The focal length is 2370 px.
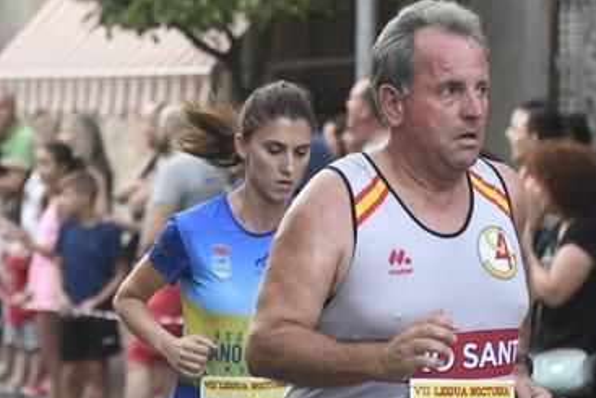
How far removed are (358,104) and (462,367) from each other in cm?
540

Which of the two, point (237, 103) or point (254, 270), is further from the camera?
point (237, 103)

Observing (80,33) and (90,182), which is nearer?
(90,182)

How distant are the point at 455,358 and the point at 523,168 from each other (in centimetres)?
687

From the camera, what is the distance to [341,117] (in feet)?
51.0

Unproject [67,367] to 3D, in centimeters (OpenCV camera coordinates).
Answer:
(-137, 100, 1399)

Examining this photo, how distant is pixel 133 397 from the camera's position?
1305 cm

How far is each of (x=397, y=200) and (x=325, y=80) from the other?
47.8 ft

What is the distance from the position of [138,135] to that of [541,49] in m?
7.51

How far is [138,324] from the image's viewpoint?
7.17 meters

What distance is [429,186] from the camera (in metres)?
5.21

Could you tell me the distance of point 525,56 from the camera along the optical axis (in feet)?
56.1

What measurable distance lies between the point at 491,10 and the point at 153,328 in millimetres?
10747

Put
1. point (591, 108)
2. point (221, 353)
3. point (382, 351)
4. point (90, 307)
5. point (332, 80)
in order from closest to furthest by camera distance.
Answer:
point (382, 351) < point (221, 353) < point (90, 307) < point (591, 108) < point (332, 80)

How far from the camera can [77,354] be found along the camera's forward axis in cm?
1398

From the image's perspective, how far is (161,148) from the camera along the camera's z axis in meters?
15.8

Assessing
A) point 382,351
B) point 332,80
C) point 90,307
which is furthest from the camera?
point 332,80

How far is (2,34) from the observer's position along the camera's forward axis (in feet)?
88.4

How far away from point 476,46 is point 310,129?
2.14 m

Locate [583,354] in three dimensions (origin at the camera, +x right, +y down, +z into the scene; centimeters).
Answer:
(122, 67, 1014)

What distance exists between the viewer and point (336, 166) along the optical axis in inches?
205

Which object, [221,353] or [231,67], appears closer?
[221,353]

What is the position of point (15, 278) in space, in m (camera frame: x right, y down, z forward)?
(-1.94, 0.55, 16.21)
